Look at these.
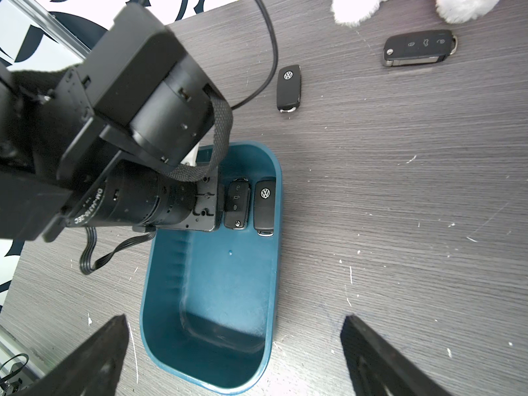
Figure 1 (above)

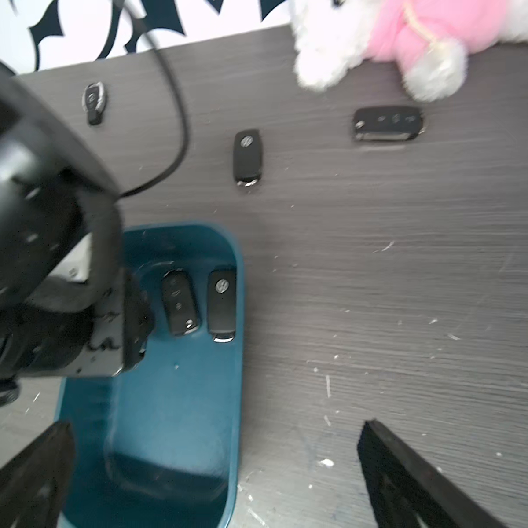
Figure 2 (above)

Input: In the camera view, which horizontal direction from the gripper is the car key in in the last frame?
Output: right
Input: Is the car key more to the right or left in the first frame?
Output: right
